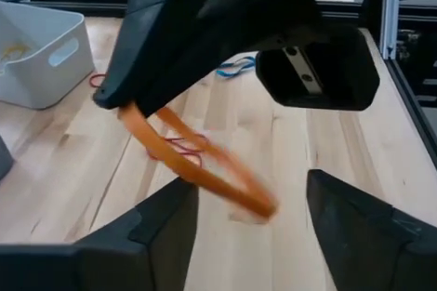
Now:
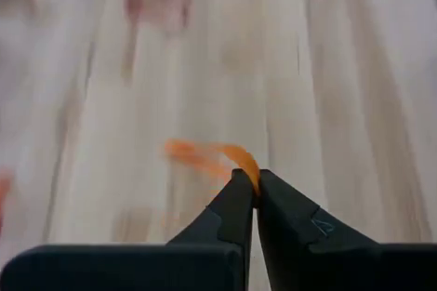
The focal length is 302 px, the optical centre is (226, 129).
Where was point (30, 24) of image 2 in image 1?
[57, 156]
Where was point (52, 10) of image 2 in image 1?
[81, 146]
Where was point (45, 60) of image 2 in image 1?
[60, 192]
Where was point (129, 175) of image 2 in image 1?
out of view
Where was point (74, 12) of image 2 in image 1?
[101, 150]
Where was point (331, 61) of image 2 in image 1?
hidden
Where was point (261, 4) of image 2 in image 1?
[274, 160]
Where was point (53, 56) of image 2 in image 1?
[70, 189]
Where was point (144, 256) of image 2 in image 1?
on the gripper
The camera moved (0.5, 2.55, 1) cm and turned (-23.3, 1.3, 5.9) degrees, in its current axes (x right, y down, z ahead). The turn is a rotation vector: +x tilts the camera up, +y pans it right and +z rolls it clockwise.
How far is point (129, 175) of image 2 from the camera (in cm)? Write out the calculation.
Same point in image 1: out of view, so can't triangulate
Depth ≈ 26.4 cm
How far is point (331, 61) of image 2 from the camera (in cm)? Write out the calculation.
Same point in image 1: hidden, so can't triangulate
Depth ≈ 29.6 cm
